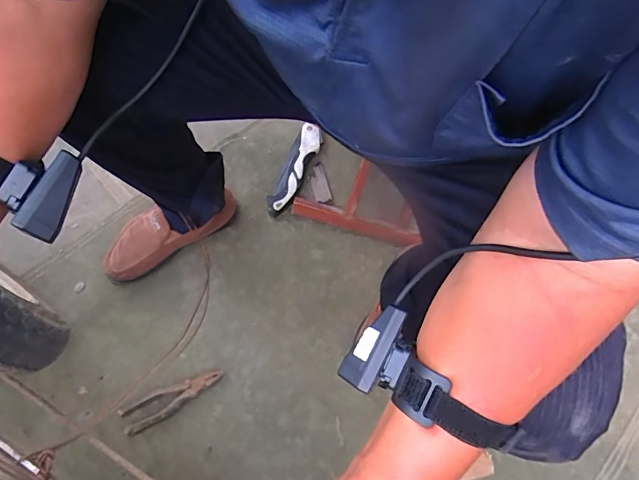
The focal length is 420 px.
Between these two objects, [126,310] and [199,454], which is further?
[126,310]

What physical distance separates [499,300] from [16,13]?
1.180 ft

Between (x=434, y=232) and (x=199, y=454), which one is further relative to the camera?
(x=199, y=454)

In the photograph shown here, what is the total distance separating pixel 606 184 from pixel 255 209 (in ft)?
2.17

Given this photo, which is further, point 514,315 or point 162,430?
point 162,430

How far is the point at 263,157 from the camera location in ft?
2.83

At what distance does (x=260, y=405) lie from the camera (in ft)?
2.25

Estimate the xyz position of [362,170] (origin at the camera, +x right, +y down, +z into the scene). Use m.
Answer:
(0.076, -0.123, 0.759)

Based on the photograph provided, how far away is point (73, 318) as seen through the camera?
701 mm

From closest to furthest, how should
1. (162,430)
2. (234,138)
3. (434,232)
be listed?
(434,232)
(162,430)
(234,138)

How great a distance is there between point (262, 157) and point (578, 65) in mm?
715

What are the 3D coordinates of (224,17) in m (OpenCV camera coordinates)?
(-0.090, -0.209, 0.392)

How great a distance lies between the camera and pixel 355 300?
0.79 meters

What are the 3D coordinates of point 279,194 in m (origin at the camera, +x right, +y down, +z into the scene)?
(-0.079, -0.089, 0.826)

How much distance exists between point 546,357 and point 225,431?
54.3 cm

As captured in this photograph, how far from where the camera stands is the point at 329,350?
741 millimetres

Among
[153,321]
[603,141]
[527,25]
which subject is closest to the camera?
[527,25]

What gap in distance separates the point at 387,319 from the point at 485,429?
0.10m

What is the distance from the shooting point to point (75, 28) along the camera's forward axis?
0.29 meters

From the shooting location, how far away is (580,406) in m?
0.32

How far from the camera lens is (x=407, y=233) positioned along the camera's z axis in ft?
2.74

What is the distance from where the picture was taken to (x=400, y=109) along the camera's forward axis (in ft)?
0.86

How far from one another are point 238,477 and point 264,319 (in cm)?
24.4
